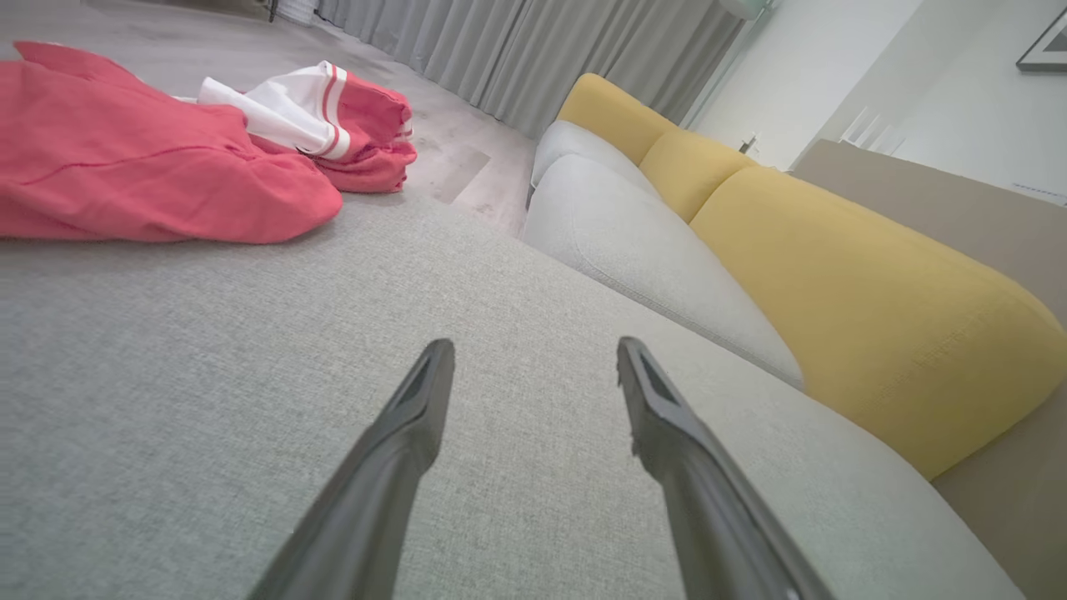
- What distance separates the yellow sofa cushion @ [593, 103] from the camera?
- 259.0 cm
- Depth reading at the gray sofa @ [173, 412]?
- 15.3 cm
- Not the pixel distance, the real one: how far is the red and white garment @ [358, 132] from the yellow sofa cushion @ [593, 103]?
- 261.7 cm
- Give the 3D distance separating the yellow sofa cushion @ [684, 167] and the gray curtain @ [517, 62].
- 206.3 cm
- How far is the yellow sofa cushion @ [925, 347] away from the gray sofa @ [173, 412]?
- 95.2 cm
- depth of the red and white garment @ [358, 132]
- 33.4 cm
